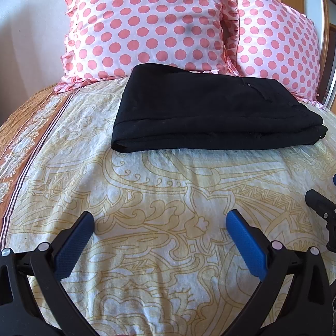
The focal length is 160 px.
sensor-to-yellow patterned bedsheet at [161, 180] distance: 13.5 centimeters
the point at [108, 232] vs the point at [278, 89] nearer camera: the point at [108, 232]
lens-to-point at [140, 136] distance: 14.3 centimeters
